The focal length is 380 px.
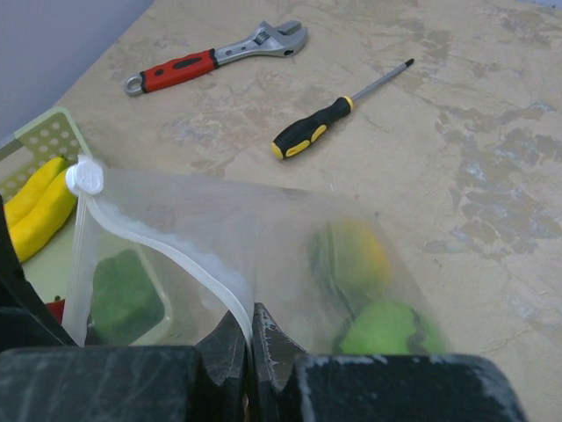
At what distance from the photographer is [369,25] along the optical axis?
19.55 inches

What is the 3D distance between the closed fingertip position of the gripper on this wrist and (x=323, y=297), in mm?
212

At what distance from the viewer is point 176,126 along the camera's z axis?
1.567ft

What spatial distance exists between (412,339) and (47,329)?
0.911 feet

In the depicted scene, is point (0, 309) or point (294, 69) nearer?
point (0, 309)

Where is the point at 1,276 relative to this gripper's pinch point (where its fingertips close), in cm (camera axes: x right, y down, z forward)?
(-10.5, -1.0, 0.6)

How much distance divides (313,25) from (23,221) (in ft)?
1.430

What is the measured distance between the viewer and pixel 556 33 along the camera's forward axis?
1.456 feet

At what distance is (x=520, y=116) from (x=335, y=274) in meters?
0.253

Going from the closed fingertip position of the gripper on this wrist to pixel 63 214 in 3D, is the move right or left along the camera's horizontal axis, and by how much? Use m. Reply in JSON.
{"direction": "left", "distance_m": 0.237}

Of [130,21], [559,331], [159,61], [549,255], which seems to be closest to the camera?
[559,331]

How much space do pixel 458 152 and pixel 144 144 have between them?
1.186ft

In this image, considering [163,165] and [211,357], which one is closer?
[211,357]

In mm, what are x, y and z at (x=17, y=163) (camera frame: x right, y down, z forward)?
(-361, -66, 494)

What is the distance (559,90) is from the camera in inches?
16.19

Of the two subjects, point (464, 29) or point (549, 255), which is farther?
point (464, 29)

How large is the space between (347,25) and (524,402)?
0.448 metres

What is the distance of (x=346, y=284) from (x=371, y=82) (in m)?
0.245

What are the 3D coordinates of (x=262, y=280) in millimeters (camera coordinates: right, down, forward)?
(-17, 64, 350)

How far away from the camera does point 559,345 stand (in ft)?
1.022

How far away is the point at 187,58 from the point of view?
0.506 metres

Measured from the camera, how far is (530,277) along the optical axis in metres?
0.337

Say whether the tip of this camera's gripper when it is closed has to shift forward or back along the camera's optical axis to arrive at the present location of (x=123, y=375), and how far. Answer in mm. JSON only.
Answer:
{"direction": "back", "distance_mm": 114}

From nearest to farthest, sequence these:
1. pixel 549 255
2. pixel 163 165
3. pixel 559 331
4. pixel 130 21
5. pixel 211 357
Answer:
1. pixel 211 357
2. pixel 559 331
3. pixel 549 255
4. pixel 163 165
5. pixel 130 21

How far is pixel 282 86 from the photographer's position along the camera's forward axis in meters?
0.476

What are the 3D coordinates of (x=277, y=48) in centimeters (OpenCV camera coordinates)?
(-0.5, -20.6, 48.7)

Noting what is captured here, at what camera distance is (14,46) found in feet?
1.581
